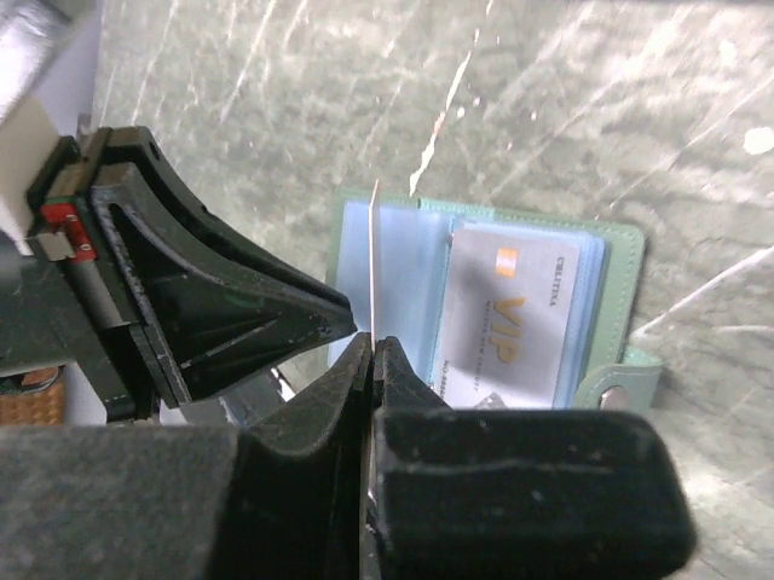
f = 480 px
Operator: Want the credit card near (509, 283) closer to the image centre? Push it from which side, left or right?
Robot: right
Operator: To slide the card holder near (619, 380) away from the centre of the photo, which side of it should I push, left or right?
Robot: left
